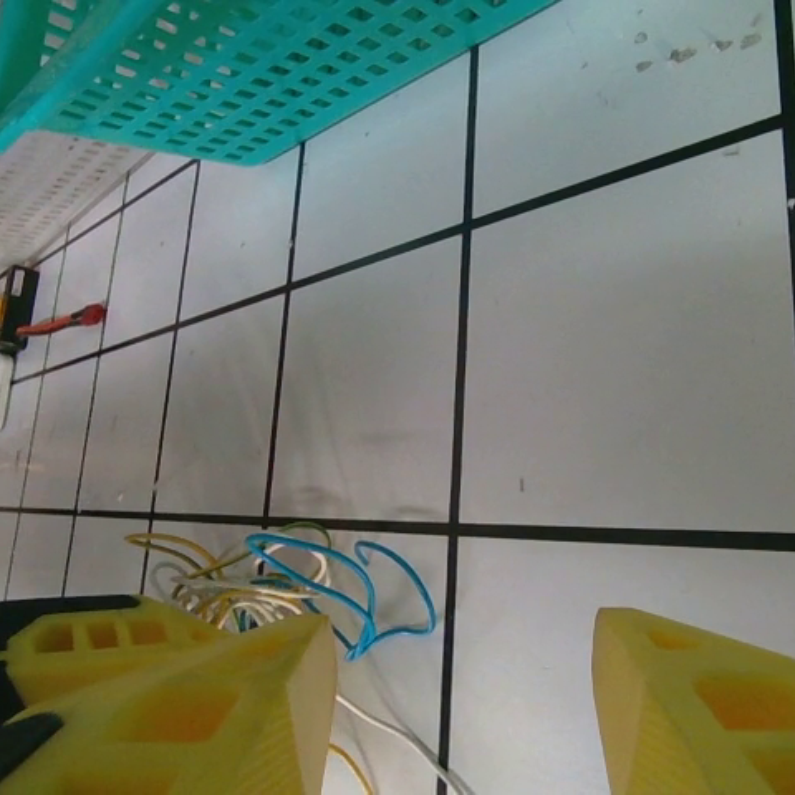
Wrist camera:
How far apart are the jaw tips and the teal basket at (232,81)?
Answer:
About 21.8 cm
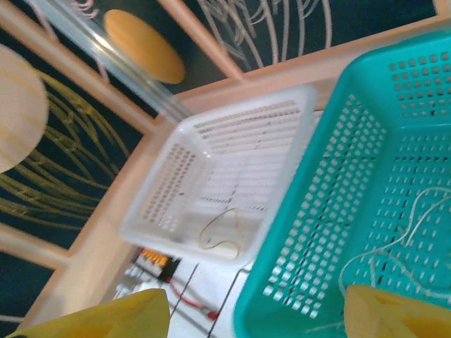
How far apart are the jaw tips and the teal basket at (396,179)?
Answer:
About 32.9 cm
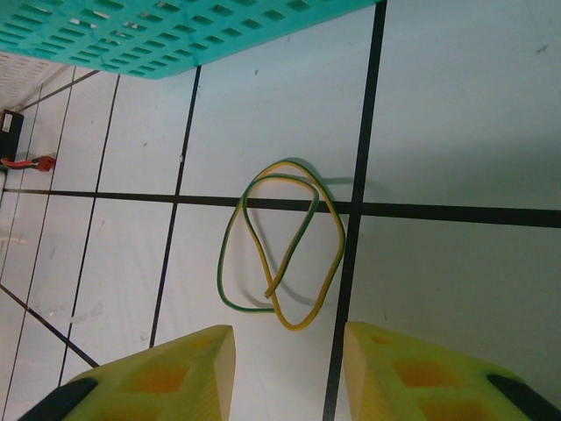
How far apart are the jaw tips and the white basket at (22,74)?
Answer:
About 37.0 cm
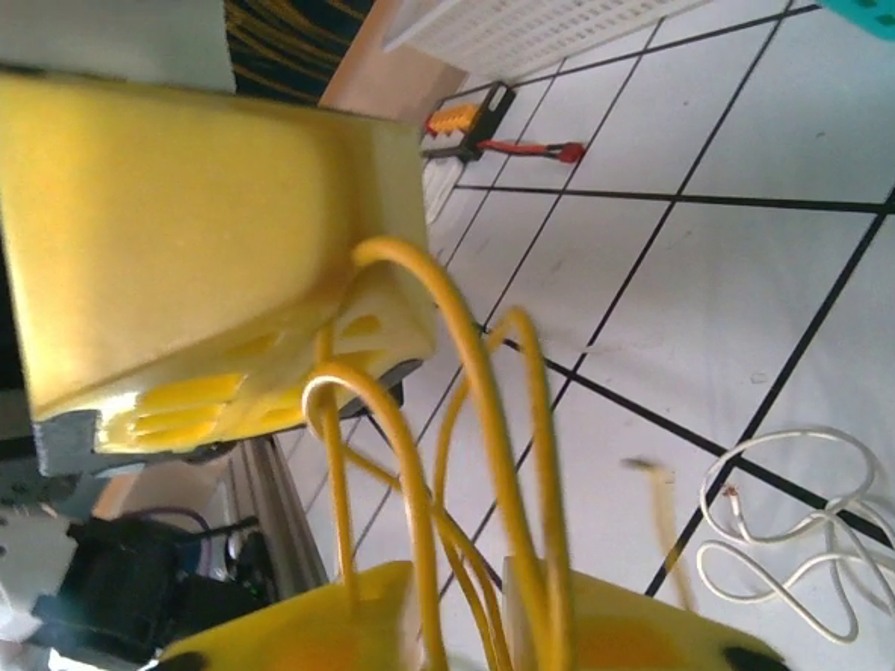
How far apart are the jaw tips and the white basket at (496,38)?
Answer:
About 44.4 cm
